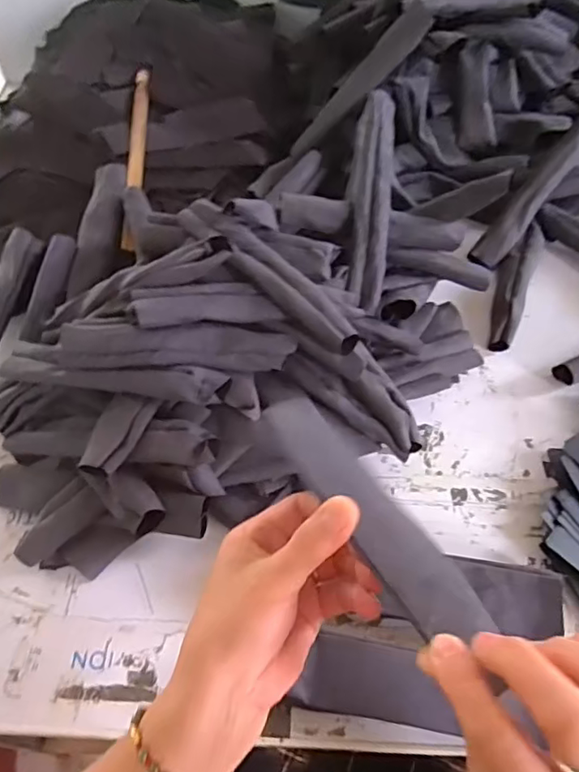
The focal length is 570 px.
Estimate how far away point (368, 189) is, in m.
0.498
